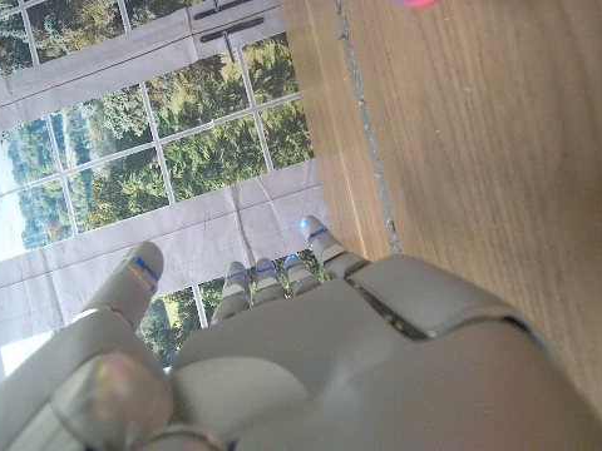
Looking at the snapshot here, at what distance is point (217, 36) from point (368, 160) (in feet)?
1.38

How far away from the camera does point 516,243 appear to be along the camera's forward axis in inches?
5.89

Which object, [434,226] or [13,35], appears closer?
[434,226]

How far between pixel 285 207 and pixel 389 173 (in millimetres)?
292

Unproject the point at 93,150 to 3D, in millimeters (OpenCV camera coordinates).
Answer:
(-402, -133, 489)

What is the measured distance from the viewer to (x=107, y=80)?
500 mm

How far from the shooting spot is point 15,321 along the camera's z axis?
0.45 m

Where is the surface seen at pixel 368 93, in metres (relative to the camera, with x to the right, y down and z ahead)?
(0.057, -0.108, 0.264)

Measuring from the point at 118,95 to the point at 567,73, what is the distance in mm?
618

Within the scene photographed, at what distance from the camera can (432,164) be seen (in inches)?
7.80

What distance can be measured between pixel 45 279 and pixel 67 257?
5.7 centimetres

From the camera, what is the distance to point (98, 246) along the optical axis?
0.48m

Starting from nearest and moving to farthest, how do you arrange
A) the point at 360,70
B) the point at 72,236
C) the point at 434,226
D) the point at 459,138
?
1. the point at 459,138
2. the point at 434,226
3. the point at 360,70
4. the point at 72,236

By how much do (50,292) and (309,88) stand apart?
22.76 inches

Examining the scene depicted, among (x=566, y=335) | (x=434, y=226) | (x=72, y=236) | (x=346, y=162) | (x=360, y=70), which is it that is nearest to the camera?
(x=566, y=335)

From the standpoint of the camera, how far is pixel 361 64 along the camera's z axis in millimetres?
262

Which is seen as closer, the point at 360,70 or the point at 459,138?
the point at 459,138

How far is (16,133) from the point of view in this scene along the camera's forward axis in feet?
1.55

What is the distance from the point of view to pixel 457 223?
7.38 inches

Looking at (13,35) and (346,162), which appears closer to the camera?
(346,162)

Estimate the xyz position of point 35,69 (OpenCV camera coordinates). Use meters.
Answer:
(-0.526, -0.286, 0.487)

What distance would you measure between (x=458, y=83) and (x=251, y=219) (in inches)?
15.92

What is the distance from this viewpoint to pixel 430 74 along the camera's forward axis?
0.18 m
